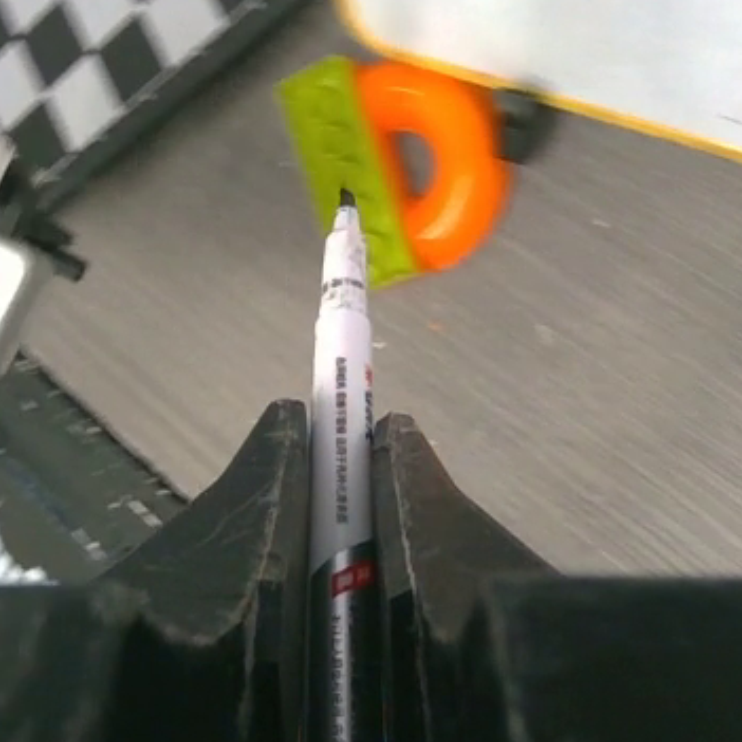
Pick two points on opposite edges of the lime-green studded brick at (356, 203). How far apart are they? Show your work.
True span: about 9.6 cm
Endpoints: (310, 69), (385, 285)
Span in pixels = sqrt((385 - 310)^2 + (285 - 69)^2) = 229 px
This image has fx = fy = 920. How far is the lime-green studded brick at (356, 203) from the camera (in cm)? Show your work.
Depth = focal length * true span / span in pixels = 920 * 9.6 / 229 = 38.6 cm
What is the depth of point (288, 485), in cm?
10.8
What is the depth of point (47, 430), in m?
0.505
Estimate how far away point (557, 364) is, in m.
0.377
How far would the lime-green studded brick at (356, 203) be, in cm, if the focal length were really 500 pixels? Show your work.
Depth = focal length * true span / span in pixels = 500 * 9.6 / 229 = 21.0 cm
